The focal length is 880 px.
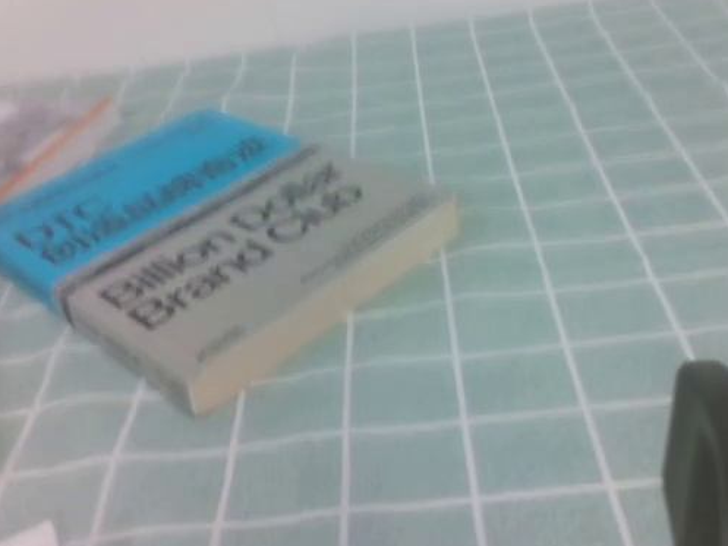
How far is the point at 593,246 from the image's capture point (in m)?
0.433

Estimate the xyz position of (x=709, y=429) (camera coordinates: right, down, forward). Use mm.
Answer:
(35, 16, 91)

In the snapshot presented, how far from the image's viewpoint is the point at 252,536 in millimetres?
318

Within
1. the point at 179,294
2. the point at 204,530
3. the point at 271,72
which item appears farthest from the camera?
the point at 271,72

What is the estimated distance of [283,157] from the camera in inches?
20.49

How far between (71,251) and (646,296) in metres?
0.290

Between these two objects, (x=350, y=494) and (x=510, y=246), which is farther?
(x=510, y=246)

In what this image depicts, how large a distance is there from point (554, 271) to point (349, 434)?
0.445ft

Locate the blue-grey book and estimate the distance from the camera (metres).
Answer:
(220, 253), 0.442 metres

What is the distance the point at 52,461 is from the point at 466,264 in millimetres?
208

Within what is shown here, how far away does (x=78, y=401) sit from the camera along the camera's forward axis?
0.399m

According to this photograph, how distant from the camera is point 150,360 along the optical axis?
0.386m

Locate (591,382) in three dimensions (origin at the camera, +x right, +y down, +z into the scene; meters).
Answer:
(0.091, 0.044, 0.354)

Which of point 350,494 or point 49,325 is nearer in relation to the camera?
point 350,494

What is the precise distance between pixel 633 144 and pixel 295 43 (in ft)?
1.131

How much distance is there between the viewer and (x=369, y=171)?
48.9 cm

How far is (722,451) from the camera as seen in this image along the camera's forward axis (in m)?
0.085

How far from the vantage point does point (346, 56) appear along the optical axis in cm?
71.6
